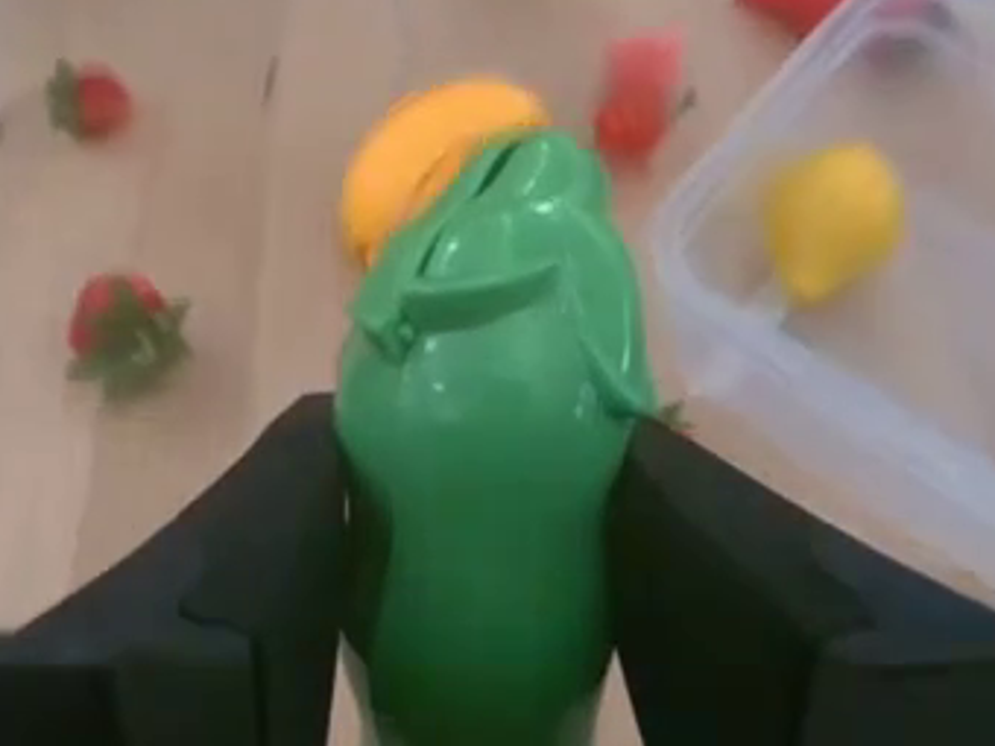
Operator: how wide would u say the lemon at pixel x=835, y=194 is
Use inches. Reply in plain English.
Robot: Maybe 2 in.
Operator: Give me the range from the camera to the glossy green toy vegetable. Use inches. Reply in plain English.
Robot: I'd estimate 3 in.
